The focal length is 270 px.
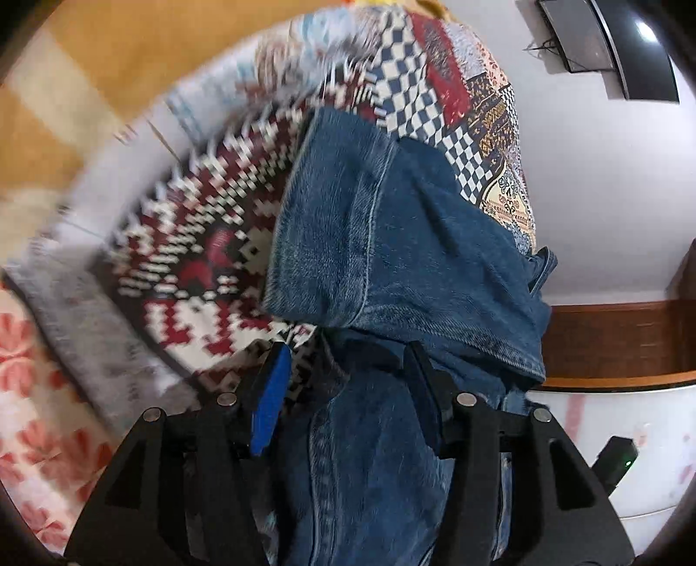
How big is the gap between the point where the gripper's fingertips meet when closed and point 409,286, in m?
0.045

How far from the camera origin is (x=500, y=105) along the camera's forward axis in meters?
0.426

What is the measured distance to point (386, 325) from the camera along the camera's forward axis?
13.1cm

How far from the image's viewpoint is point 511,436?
6.2cm

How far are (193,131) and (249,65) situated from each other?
0.114 feet

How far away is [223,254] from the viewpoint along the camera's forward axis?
4.26 inches

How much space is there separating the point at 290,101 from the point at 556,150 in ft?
5.468

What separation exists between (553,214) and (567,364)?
3.835 feet

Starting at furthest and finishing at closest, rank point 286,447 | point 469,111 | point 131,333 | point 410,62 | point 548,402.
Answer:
point 548,402 > point 469,111 > point 410,62 > point 286,447 > point 131,333

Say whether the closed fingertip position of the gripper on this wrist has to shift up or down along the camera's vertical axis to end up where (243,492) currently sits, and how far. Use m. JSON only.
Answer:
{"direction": "down", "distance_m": 0.017}

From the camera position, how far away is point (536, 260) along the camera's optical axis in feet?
0.944

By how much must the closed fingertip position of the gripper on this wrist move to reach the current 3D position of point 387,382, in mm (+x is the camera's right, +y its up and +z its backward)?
(20, -16, 5)

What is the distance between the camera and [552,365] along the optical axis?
1589 millimetres

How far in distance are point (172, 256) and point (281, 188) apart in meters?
0.060

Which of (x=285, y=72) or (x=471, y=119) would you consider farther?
(x=471, y=119)

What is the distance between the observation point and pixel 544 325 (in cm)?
38.3

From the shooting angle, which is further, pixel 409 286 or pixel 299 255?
pixel 409 286

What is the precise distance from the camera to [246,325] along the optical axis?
0.112 metres

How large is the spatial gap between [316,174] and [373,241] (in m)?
0.041

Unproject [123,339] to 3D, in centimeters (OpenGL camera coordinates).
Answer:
(-9.0, -2.4, -7.6)

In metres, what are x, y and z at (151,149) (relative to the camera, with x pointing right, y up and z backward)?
(-0.078, 0.052, -0.074)

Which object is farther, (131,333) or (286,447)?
(286,447)

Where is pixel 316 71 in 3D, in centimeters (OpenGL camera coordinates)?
(-1.6, 10.2, -10.0)

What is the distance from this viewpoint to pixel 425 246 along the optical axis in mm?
146

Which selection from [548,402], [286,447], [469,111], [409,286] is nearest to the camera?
[286,447]

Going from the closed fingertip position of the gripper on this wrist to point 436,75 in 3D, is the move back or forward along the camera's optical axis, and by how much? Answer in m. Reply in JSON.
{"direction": "forward", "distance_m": 0.089}

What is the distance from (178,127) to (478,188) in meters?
0.313
